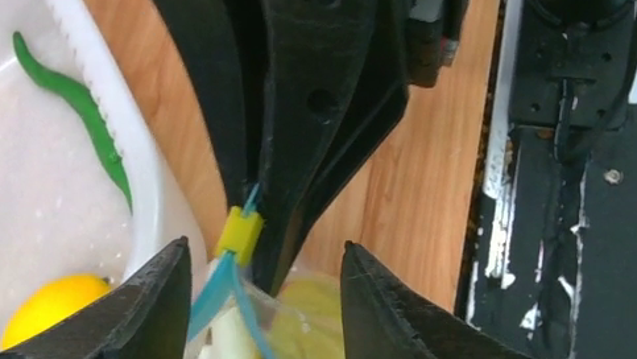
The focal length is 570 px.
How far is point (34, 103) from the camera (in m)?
0.488
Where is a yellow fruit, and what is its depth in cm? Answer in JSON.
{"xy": [69, 293], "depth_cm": 37.7}
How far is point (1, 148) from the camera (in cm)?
48.6
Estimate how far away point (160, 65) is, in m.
0.470
